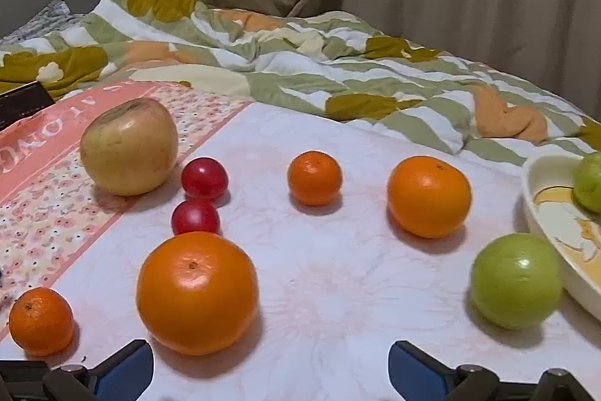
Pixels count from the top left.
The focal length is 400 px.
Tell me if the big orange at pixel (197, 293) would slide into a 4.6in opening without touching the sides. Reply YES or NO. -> YES
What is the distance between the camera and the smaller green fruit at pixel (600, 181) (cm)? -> That's 24.5cm.
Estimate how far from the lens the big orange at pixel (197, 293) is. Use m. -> About 0.165m.
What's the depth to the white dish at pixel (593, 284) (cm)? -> About 17.7cm from the camera.
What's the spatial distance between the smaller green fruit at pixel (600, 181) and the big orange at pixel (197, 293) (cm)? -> roughly 32.5cm
